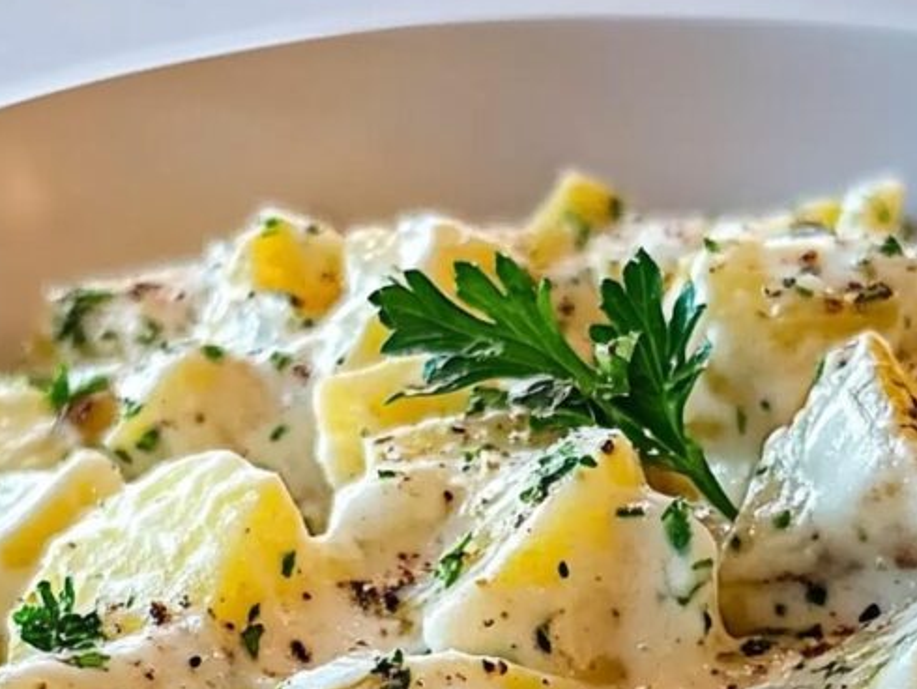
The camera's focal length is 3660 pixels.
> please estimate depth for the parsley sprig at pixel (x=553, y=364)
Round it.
13in
